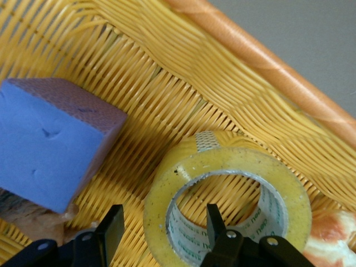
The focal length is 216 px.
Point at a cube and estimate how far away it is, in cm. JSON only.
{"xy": [50, 139], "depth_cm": 11.9}
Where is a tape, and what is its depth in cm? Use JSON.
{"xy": [231, 159], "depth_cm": 12.7}
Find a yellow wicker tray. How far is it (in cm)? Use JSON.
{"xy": [261, 64], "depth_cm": 10.3}
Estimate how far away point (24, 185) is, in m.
0.125
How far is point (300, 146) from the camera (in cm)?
14.4
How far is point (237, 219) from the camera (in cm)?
19.7
